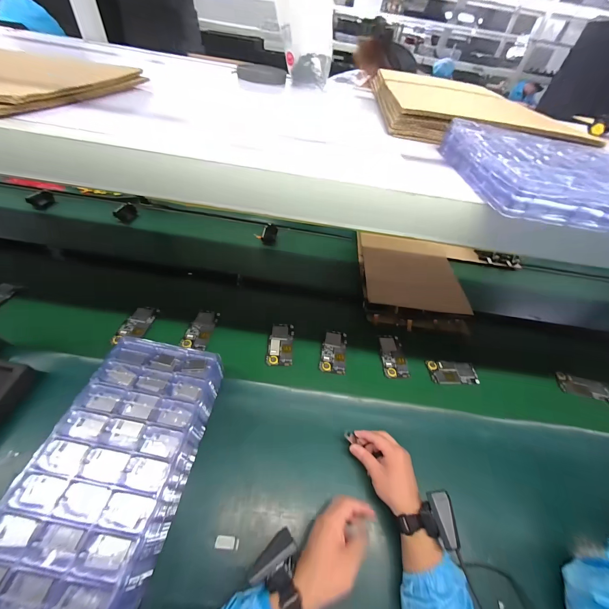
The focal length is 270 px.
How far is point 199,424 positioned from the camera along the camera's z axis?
483 millimetres

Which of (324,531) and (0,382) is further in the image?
(0,382)

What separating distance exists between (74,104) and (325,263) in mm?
759

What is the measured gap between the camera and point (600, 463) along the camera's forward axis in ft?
1.809

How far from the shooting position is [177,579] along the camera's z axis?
15.38 inches

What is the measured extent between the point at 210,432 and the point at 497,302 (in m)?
1.190

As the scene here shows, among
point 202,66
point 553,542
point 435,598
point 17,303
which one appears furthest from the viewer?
point 17,303

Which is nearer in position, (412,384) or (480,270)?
(412,384)

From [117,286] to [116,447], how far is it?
27.75 inches

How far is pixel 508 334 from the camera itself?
2.659 feet

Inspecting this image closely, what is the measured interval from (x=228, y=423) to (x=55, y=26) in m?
1.681

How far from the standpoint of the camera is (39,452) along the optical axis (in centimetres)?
40.9

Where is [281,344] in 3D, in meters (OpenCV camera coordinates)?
(-0.060, 0.101, 0.679)

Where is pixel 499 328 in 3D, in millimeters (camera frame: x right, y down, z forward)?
(603, 75, 821)

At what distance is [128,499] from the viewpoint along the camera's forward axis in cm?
39.1

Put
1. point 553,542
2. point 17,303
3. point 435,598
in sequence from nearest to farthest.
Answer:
point 435,598 < point 553,542 < point 17,303

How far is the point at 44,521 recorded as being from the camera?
36.5cm

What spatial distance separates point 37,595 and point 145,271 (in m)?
0.928

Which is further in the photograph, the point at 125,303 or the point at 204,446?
the point at 125,303

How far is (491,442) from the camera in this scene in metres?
0.540

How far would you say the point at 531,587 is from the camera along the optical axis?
1.405ft

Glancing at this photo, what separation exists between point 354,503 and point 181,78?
2.809 feet

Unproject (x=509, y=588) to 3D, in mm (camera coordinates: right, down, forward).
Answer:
(330, 457, 428)
